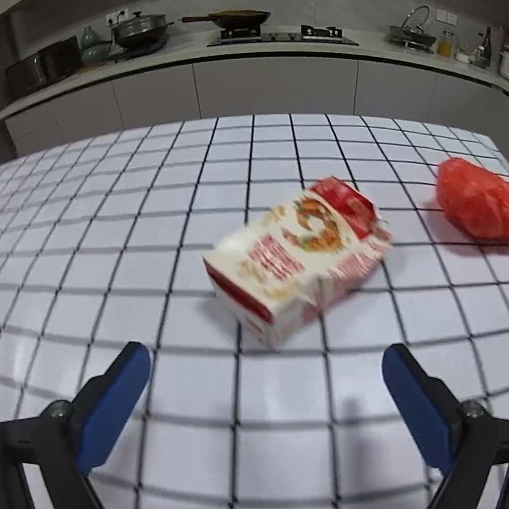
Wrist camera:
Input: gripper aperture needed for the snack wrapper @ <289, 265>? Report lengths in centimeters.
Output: 6 cm.
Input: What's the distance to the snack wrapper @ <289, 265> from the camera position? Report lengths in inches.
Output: 6 in.
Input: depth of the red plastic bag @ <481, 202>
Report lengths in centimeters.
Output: 17 cm.
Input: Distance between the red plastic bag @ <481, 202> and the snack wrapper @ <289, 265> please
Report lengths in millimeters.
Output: 146 mm.
